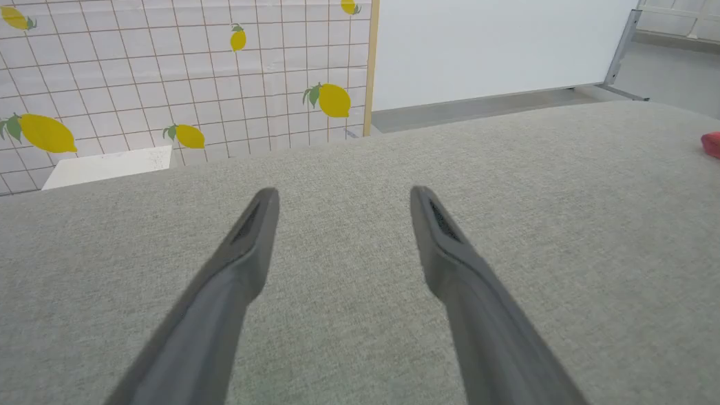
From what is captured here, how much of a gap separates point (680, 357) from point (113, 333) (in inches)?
9.18

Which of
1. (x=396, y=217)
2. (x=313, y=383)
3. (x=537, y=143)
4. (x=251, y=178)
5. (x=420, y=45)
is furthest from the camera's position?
(x=420, y=45)

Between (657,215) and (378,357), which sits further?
(657,215)

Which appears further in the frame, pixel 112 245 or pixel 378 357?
pixel 112 245

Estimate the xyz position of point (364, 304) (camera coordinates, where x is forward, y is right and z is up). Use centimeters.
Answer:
(15.4, 0.2, -4.5)

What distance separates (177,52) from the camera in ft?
1.898

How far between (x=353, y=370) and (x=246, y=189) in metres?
0.137

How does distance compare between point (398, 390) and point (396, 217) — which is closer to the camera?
point (398, 390)

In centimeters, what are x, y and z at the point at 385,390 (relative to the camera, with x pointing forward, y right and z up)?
(12.5, 0.9, -6.7)

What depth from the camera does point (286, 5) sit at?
60.8cm

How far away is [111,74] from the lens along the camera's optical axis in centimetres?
55.5

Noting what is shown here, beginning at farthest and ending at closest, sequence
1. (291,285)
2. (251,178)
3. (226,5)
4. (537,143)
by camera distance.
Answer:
(226,5)
(537,143)
(251,178)
(291,285)

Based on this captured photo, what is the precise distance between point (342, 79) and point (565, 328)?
0.692 metres

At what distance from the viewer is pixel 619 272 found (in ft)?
0.592

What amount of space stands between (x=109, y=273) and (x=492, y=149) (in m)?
0.284

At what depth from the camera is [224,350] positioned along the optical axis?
0.066 meters

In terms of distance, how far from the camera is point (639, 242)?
200mm

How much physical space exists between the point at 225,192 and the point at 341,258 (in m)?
0.098

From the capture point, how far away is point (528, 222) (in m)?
0.208

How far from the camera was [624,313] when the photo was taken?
16.0 centimetres

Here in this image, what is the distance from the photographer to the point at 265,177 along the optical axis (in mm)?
236

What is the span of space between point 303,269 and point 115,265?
0.315 ft

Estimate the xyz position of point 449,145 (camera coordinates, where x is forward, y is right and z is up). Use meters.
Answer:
(0.295, 0.078, 0.050)
